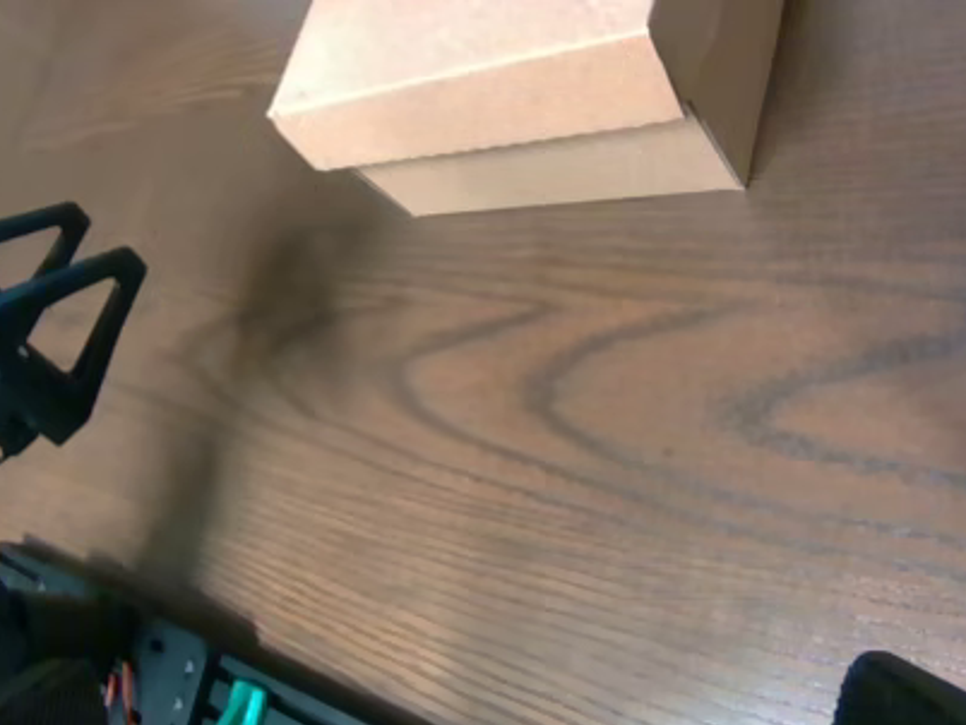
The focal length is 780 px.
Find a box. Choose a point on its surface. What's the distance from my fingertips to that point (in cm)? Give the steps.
Where the fingertips would meet: pixel (459, 714), depth ≈ 9.5 cm
Box: pixel (493, 104), depth ≈ 30.4 cm
Forward = object depth − fingertip depth = 30.4 − 9.5 = 20.9 cm
Right of the fingertips ≈ 1.3 cm
Down from the fingertips ≈ -16.2 cm
Total distance = √(forward² + right² + down²) = √(20.9² + 1.3² + (-16.2)²) = 26.5 cm
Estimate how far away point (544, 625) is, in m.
0.330
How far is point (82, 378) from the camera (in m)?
0.339
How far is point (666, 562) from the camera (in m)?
0.306
